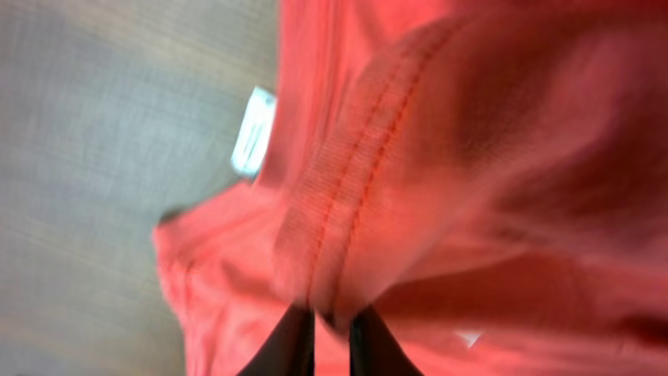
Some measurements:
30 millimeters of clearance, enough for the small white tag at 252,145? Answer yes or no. yes
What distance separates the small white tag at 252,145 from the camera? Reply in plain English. Measured from the camera, the small white tag at 252,145 is 145 millimeters away.
